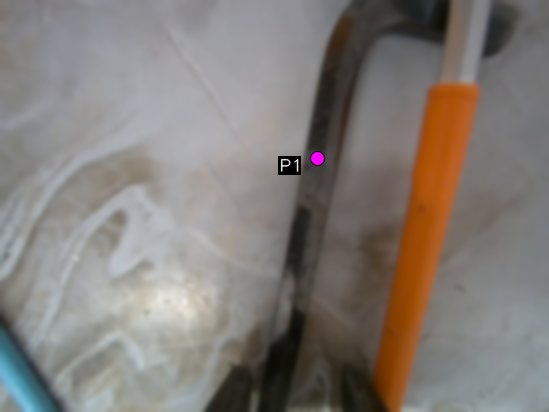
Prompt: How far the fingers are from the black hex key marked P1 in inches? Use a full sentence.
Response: Right now, the black hex key marked P1 is 2.9 in from the gripper tips.

